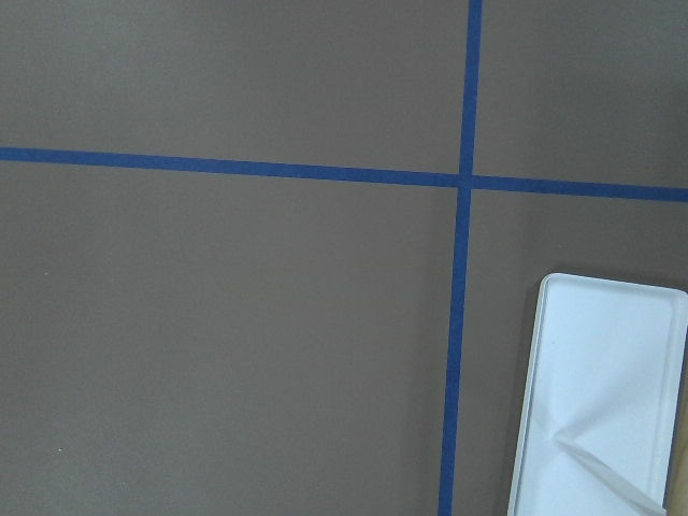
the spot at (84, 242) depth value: 15 inches
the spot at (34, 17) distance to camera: 15 inches
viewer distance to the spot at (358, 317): 15 inches
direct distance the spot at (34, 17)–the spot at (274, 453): 15 inches
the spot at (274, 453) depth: 15 inches
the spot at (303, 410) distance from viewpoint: 15 inches
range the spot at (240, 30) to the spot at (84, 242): 8 inches
